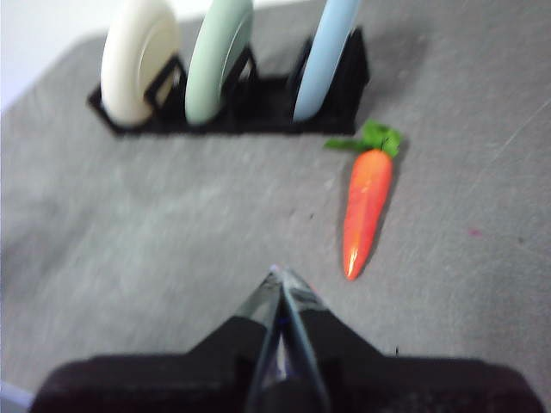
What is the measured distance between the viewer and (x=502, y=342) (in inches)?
11.76

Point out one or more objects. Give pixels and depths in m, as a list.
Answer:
- green plate (217, 58): 0.435 m
- carrot (367, 206): 0.378 m

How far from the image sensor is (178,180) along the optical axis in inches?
20.76

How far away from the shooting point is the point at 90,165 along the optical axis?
0.611m

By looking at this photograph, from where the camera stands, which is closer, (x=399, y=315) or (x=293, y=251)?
(x=399, y=315)

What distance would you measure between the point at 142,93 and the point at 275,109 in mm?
185

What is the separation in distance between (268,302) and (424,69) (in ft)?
1.633

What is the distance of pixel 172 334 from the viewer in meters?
0.386

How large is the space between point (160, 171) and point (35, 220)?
7.80 inches

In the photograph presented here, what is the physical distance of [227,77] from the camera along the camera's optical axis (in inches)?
19.63

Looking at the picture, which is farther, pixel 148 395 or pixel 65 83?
pixel 65 83

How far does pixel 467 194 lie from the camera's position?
1.260ft

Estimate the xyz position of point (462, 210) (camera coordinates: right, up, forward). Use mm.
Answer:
(173, -5, 374)

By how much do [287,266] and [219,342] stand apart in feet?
1.030

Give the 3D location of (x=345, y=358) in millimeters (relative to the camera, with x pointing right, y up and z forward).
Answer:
(10, -24, 61)

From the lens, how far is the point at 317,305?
0.105m

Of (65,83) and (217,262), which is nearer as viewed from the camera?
(217,262)

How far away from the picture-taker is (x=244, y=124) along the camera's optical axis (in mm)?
533
